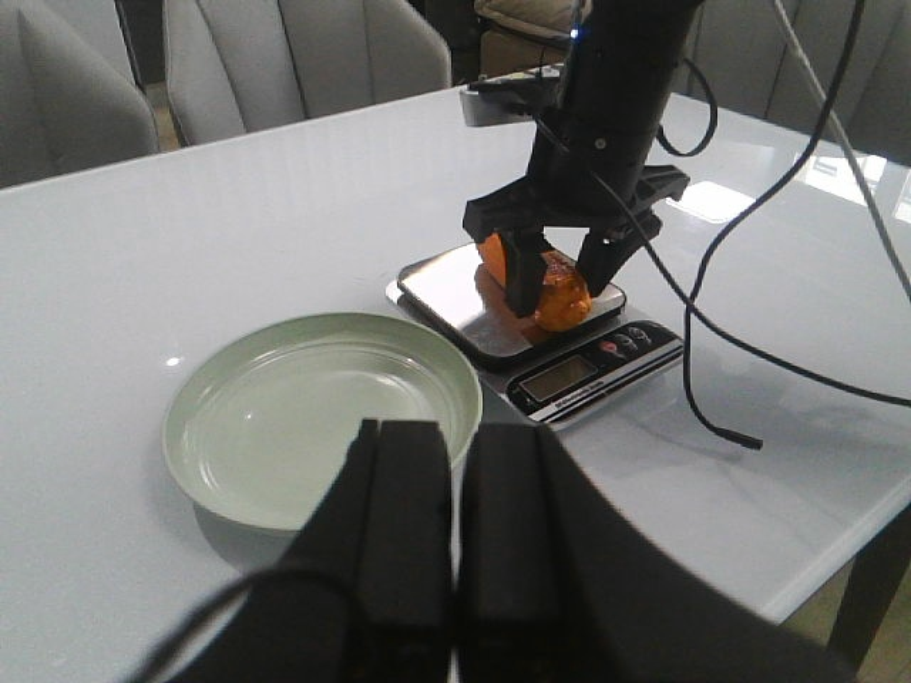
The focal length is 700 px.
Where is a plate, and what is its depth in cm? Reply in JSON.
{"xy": [264, 420], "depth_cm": 46.1}
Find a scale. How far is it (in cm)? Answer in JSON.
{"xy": [555, 376], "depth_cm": 47.2}
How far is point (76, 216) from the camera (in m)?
0.723
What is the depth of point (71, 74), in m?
0.968
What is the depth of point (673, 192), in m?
0.476
